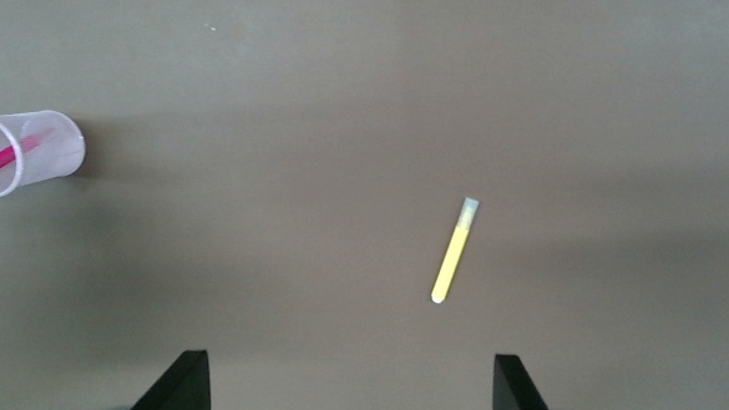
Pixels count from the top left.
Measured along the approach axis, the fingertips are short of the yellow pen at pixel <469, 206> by 0.39 meters.
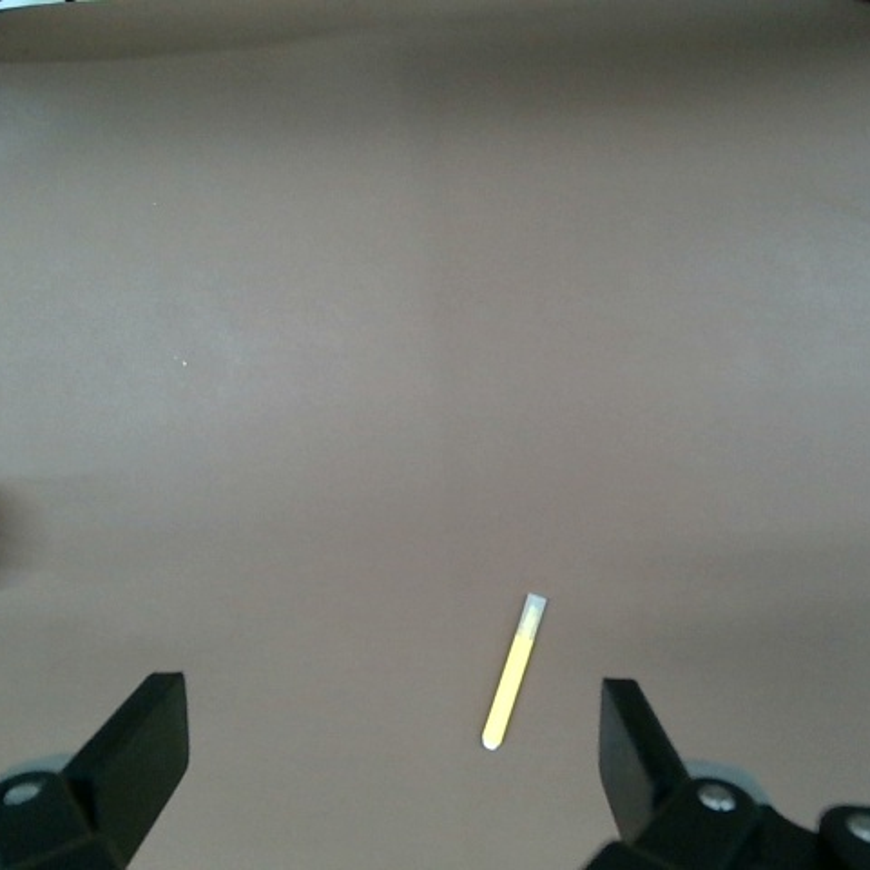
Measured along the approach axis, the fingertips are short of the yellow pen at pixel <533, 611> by 0.40 meters.
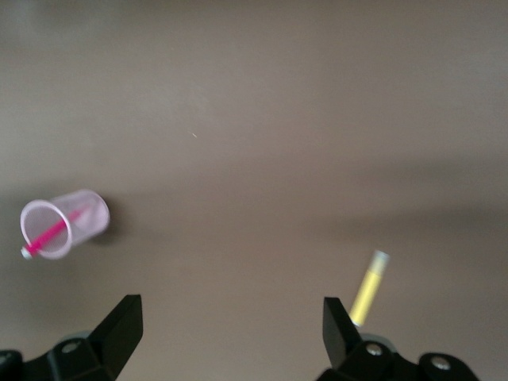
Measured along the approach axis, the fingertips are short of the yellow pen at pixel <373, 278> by 0.31 meters.
